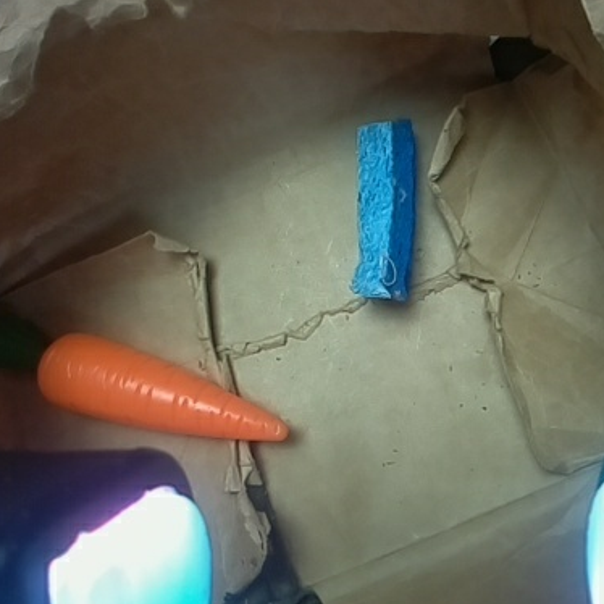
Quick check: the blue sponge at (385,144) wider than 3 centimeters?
no
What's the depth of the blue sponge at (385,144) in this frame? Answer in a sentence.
The z-distance from the camera to the blue sponge at (385,144) is 195 millimeters.
